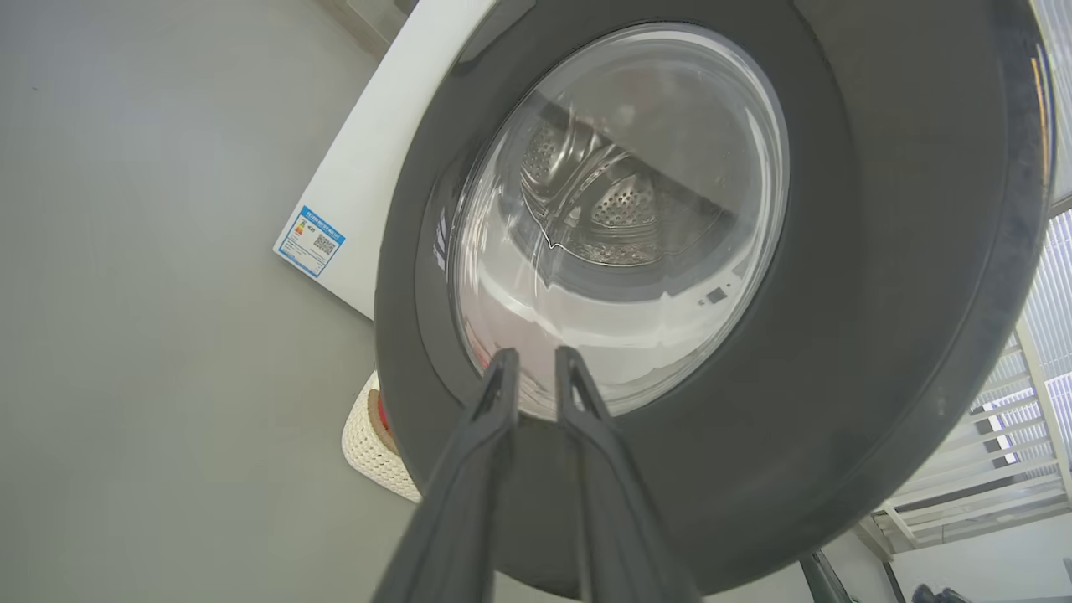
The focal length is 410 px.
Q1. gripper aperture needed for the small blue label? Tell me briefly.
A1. Looks like 0.071 m.

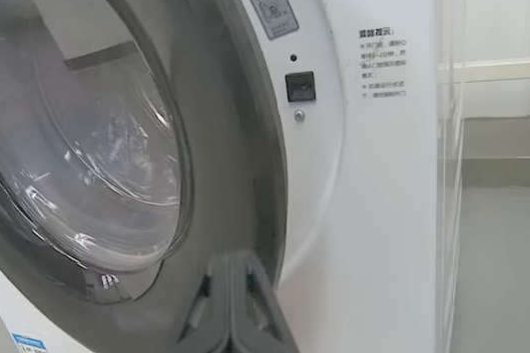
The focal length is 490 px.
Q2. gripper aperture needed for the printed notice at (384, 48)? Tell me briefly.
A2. Looks like 0.031 m.

